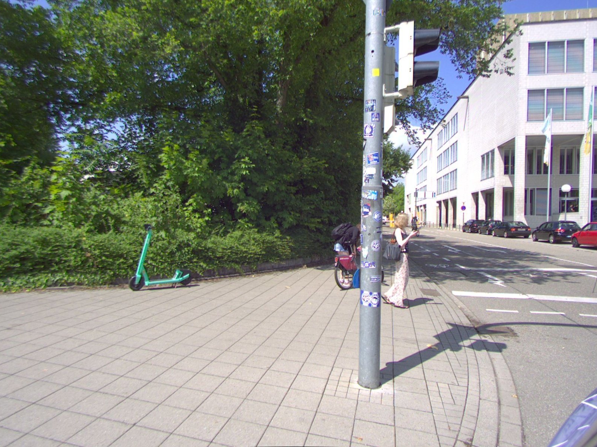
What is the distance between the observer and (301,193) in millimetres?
10718

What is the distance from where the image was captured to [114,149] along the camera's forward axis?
10364 mm

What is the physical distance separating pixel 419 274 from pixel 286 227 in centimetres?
389

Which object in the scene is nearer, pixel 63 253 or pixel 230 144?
pixel 63 253

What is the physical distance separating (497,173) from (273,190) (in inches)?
1481

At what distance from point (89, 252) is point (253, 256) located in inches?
141

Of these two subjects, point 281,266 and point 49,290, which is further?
point 281,266

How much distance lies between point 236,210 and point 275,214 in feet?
4.08

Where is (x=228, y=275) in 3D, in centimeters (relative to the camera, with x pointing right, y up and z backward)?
(-159, -114, -843)

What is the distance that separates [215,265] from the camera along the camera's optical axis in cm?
829

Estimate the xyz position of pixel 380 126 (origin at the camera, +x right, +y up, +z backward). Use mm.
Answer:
(739, 843, -3325)

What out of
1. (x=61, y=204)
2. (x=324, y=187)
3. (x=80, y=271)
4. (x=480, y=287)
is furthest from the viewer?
(x=324, y=187)

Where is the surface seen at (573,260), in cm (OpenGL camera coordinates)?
(980, -128, -1329)

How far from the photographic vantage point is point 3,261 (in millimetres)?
6313

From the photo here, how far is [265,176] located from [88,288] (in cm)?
510

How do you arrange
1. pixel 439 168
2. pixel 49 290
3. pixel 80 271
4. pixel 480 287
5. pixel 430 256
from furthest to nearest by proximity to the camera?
pixel 439 168 > pixel 430 256 > pixel 480 287 > pixel 80 271 > pixel 49 290

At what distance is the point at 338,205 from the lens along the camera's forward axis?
12.7m

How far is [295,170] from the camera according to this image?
10.7 meters

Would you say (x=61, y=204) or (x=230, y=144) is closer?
(x=61, y=204)

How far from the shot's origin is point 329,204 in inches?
498

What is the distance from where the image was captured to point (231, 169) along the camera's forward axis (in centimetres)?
959

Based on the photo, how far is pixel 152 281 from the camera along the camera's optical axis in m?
6.80

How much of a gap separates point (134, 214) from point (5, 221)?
7.22ft
